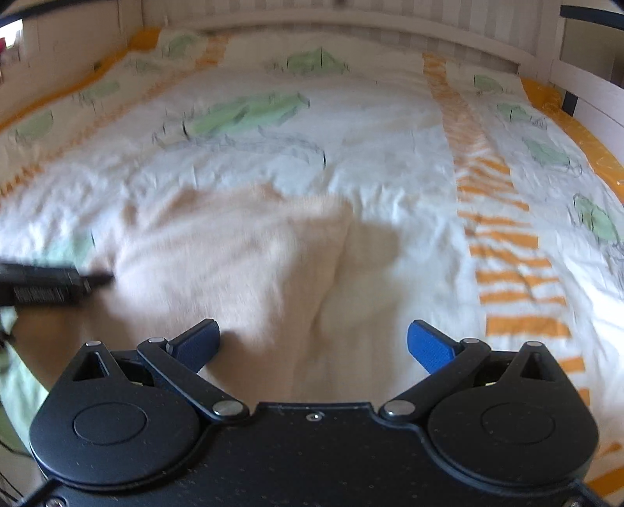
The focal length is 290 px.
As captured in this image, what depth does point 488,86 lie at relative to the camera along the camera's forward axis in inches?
30.45

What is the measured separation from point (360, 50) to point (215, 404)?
3.675 ft

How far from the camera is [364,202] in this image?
28.0cm

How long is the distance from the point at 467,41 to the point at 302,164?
42.48 inches

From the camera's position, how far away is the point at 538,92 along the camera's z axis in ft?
2.32

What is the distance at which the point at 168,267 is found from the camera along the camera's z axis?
168mm

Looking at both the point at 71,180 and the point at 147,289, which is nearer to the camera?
the point at 147,289

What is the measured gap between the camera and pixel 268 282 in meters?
0.16

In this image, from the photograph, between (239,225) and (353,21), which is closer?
(239,225)

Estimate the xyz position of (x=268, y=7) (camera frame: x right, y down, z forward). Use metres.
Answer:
(-0.194, -1.008, 0.849)

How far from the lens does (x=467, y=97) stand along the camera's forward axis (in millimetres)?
677

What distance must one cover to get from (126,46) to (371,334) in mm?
1506

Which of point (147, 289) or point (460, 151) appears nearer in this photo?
point (147, 289)

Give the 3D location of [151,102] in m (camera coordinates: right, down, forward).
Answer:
(-0.432, -0.400, 0.597)

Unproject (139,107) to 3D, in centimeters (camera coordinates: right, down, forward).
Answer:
(-45.9, -38.6, 58.3)

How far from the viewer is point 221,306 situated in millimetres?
147

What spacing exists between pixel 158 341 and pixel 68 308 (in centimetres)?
11.3

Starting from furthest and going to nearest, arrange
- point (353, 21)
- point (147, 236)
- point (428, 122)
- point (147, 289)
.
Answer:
1. point (353, 21)
2. point (428, 122)
3. point (147, 236)
4. point (147, 289)

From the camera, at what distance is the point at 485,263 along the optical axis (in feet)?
0.73

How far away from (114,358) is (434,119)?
0.59 m

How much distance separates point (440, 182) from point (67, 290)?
14.58 inches

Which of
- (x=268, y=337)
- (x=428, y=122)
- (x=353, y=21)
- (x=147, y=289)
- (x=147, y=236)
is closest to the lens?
(x=268, y=337)

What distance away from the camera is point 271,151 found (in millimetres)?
363
